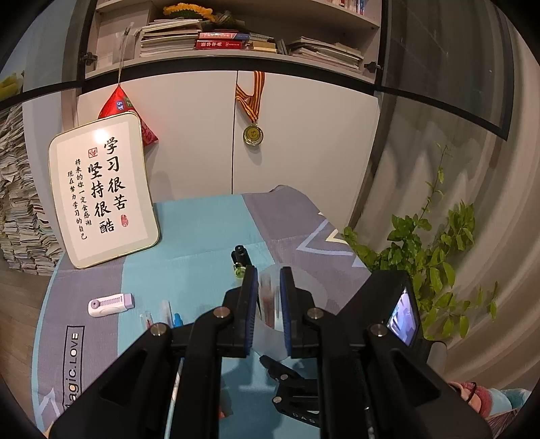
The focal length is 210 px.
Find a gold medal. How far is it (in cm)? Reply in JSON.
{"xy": [253, 134], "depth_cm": 56.8}
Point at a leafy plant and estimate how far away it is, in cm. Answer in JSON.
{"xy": [437, 278], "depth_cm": 43.5}
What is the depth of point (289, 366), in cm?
19.1
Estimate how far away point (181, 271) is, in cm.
28.7
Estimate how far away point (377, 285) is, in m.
0.121
